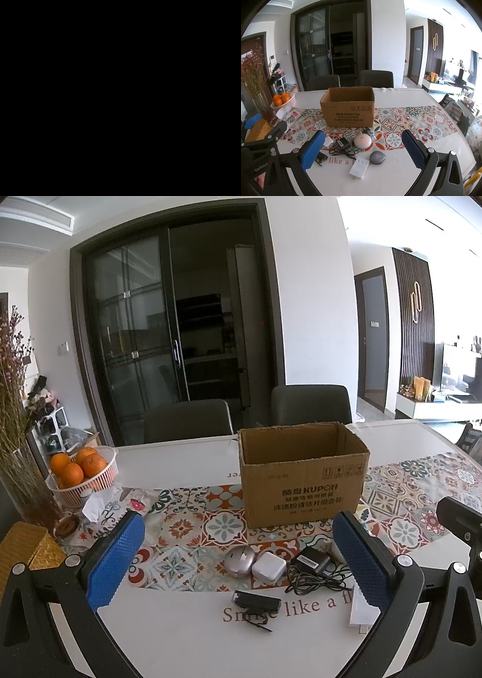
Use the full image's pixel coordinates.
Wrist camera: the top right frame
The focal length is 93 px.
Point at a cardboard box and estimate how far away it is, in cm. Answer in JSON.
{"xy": [348, 110], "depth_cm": 38.4}
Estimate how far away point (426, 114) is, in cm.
50.5
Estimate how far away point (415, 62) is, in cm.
307.7
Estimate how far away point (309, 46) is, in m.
1.329
